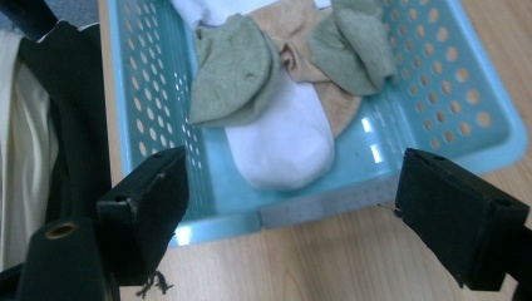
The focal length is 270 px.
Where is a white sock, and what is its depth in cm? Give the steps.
Location: (281, 146)
Edges: (247, 181), (320, 103)
Apparent size = sqrt((320 - 247)^2 + (181 - 103)^2) = 107 px
Real size ≈ 8.6 cm
Depth = focal length * real size / apparent size = 270 * 8.6 / 107 = 21.7 cm
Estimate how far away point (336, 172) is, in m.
0.219
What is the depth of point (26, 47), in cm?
27.3
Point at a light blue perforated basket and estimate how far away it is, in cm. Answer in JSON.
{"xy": [444, 113], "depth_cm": 18.6}
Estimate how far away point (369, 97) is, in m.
0.234
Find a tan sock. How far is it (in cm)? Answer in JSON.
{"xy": [286, 19], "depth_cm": 23.1}
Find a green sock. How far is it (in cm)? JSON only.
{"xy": [237, 65], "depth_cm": 20.1}
